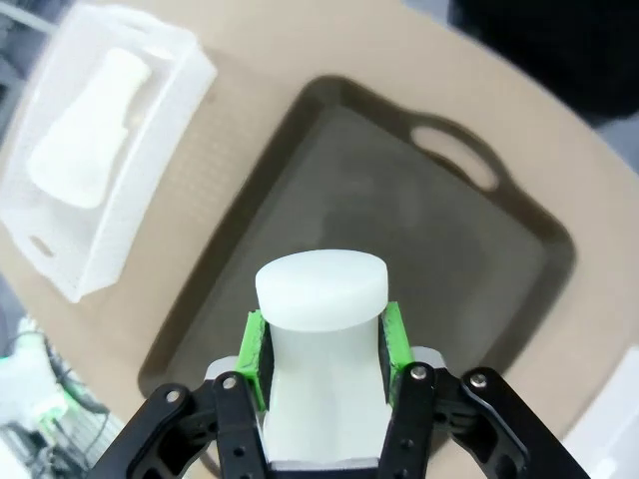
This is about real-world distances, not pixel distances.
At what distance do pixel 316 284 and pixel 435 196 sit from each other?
0.694 ft

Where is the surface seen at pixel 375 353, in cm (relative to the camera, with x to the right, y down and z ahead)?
(2.2, 4.2, 13.9)

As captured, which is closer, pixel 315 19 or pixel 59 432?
pixel 315 19

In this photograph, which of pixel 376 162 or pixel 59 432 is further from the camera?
pixel 59 432

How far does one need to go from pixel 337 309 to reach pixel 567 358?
302 mm

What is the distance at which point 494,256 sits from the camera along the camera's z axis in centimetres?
29.8

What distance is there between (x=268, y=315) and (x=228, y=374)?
32mm

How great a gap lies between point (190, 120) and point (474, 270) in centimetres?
32.3

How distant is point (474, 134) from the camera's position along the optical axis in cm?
30.1

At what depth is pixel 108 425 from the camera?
1.823ft

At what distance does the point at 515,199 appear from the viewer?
0.29 meters

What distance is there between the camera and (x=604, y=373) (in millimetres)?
278

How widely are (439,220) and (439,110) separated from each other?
105mm

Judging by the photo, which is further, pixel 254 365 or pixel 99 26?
pixel 99 26

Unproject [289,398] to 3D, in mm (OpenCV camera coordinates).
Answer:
(-13, 61, 138)

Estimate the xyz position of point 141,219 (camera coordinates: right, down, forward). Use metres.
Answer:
(-0.197, -0.033, 0.363)

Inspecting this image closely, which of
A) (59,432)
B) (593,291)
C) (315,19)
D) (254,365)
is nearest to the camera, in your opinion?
(254,365)

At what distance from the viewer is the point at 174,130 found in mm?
342

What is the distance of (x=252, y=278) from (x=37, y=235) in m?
0.29

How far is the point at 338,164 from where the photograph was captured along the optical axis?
0.32 m

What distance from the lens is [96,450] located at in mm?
576

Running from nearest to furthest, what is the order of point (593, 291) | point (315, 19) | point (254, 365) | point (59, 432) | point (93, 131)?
point (254, 365) < point (593, 291) < point (315, 19) < point (93, 131) < point (59, 432)

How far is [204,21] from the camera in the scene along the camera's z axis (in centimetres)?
34.9
